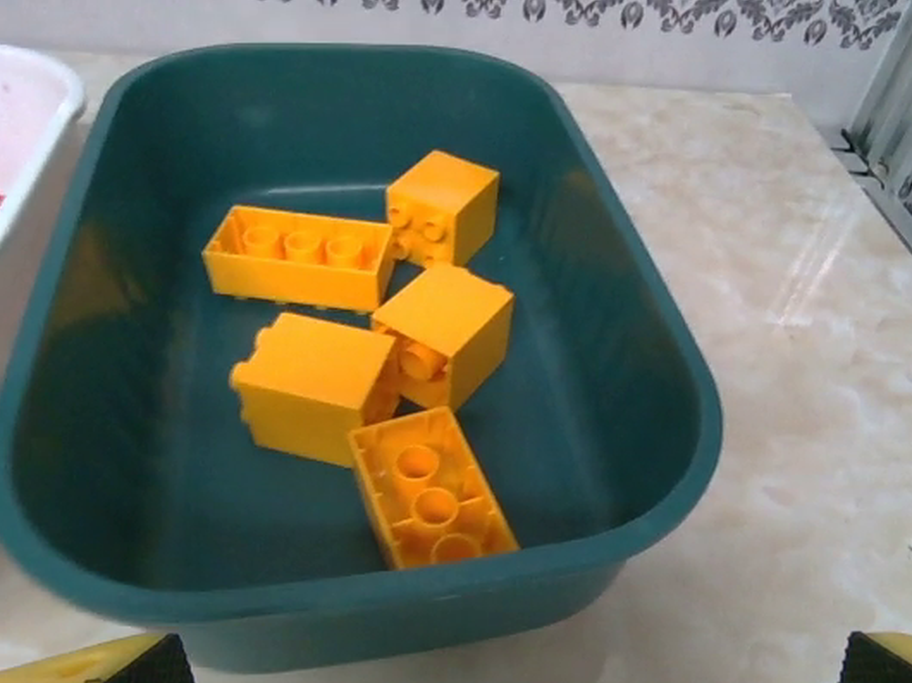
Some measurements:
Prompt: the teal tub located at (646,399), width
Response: 163 mm

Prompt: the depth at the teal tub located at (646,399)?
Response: 196 mm

